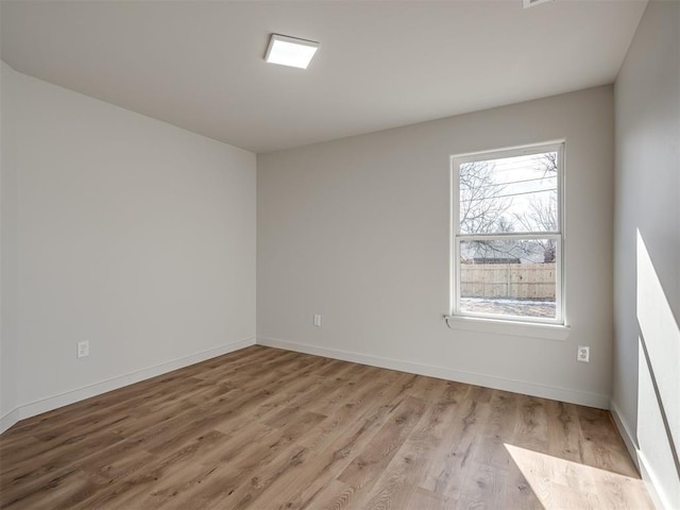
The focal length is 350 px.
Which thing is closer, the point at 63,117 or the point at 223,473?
the point at 223,473

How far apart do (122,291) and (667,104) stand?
4028mm

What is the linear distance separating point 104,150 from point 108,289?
1.24 metres

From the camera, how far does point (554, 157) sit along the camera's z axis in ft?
10.0

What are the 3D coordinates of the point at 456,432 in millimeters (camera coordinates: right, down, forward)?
(806, 1233, 2441)

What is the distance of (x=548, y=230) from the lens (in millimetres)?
3070

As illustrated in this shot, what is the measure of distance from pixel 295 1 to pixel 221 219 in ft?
9.45

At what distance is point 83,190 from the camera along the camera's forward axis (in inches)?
117

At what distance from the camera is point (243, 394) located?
10.2 feet

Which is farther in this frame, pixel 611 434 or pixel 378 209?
pixel 378 209

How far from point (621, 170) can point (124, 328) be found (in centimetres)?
430

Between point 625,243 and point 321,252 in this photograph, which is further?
point 321,252

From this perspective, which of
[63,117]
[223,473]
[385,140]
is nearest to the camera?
[223,473]

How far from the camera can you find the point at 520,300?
3189 millimetres

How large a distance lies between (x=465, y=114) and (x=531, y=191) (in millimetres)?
956

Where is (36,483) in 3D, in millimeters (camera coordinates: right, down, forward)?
(-1632, 1232, 1896)

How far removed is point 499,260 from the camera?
3.28 metres

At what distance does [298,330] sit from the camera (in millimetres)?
4480

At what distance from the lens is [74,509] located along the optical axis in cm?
171

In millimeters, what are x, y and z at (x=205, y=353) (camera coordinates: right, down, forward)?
(-1561, 1142, 4094)

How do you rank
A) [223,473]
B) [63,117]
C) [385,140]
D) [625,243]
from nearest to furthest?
1. [223,473]
2. [625,243]
3. [63,117]
4. [385,140]

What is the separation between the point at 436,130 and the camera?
3518mm

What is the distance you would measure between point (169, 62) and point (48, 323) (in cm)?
219
